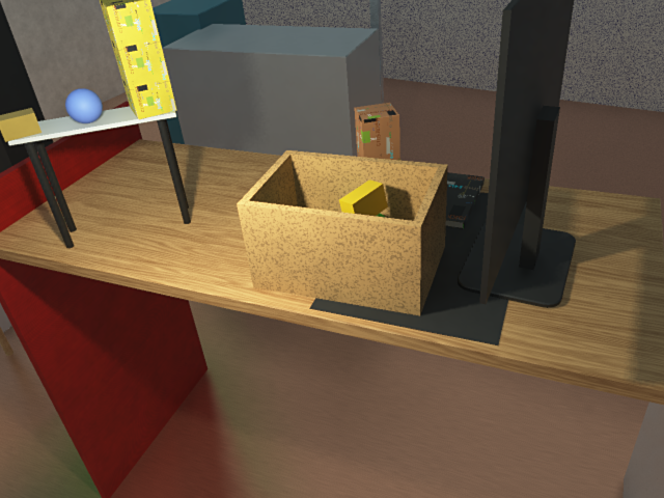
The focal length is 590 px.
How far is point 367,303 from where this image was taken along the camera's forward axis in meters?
0.977

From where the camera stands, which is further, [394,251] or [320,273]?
[320,273]

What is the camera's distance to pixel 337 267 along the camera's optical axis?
3.132ft

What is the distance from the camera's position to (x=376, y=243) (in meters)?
0.900

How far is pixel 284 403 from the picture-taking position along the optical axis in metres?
2.004

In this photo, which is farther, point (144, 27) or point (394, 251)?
point (144, 27)

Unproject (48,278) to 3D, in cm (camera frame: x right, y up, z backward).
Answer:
(-67.5, -7.0, -142.1)

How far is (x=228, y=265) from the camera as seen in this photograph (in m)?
1.113

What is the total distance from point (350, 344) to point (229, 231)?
3.630ft

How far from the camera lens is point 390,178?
1045mm

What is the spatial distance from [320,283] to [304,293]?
1.61 inches

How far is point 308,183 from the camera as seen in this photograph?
1112 mm

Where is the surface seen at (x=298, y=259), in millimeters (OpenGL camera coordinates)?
(-55, -18, -975)

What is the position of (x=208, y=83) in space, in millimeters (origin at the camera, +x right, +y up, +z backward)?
(-536, 716, -2575)

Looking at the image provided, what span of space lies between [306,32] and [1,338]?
5.724ft

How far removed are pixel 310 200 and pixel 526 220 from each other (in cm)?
39.9

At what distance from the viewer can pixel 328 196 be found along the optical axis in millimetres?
1114

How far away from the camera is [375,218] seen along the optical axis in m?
0.885

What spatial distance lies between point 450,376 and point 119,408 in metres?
1.072

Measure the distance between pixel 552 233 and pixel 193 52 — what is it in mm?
1912
